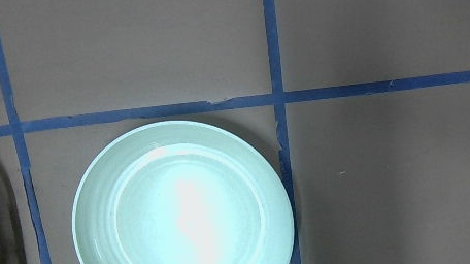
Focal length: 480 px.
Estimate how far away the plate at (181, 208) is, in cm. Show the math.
True size ≈ 19.6 cm
Edge pixels: (75, 197), (289, 252)
Apparent size = √((289 - 75)² + (252 - 197)²) = 221 px
Distance = focal length · true size / apparent size = 480 · 19.6 / 221 = 42.6 cm
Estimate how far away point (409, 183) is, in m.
0.44
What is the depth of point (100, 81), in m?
0.42
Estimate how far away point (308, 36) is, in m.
0.41
